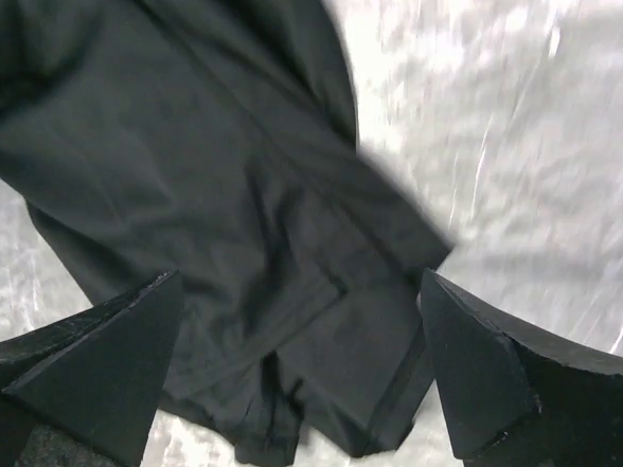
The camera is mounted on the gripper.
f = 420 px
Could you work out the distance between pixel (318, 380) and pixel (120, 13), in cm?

24.3

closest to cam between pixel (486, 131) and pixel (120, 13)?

pixel (486, 131)

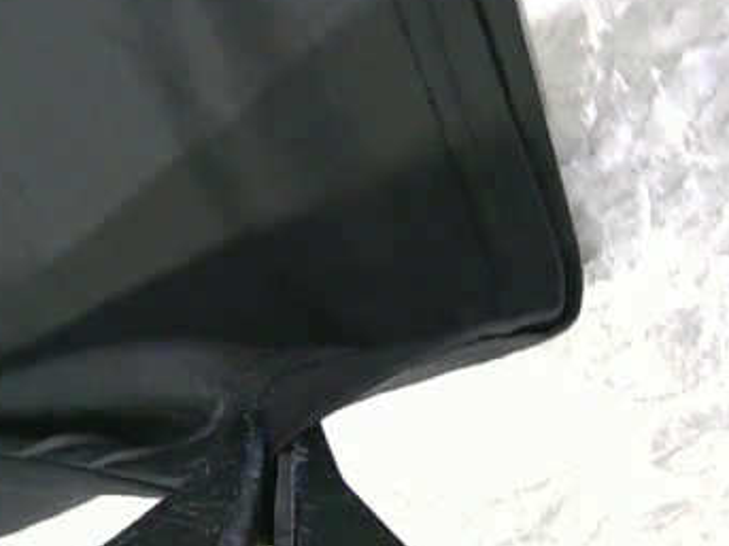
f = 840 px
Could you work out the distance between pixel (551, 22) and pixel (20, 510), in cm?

24.4

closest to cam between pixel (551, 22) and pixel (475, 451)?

pixel (551, 22)

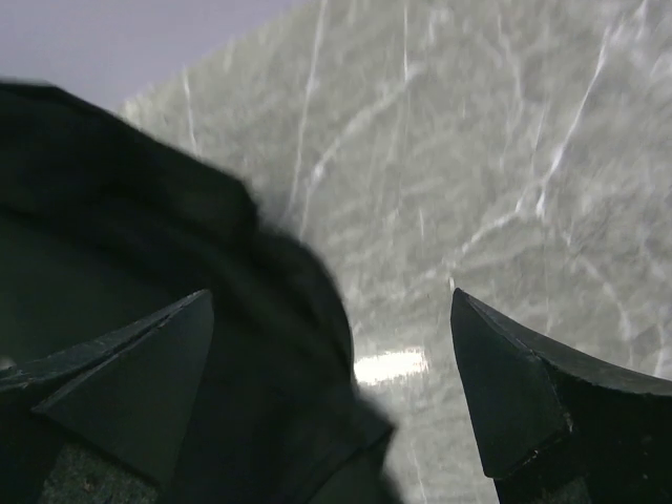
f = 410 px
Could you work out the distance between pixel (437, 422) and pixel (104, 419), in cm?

26.7

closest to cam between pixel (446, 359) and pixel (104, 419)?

pixel (104, 419)

